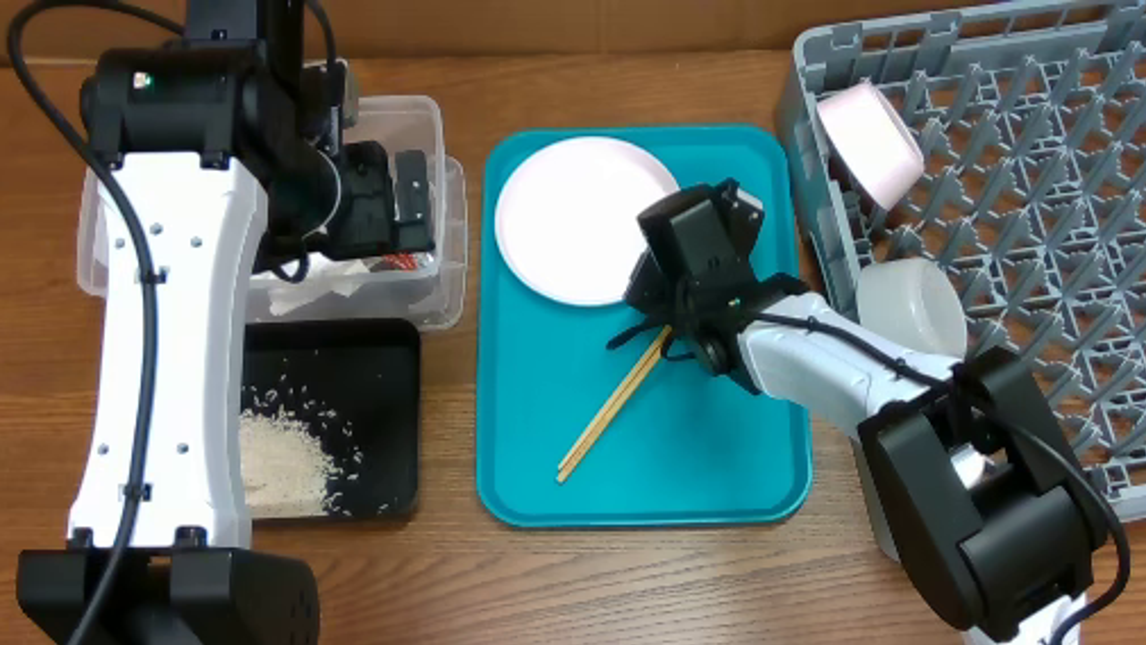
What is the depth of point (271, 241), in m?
0.655
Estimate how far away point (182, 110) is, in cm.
47.0
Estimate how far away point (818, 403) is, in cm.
65.3
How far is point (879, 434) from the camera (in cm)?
52.7
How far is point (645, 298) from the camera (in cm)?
88.8
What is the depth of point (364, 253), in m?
0.665
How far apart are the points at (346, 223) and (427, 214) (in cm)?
5.2
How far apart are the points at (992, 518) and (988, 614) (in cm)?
4.9
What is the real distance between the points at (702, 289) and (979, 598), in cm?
32.4
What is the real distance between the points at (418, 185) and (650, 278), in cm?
26.6
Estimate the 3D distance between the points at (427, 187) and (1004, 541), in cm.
41.0
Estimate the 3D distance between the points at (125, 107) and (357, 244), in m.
0.191
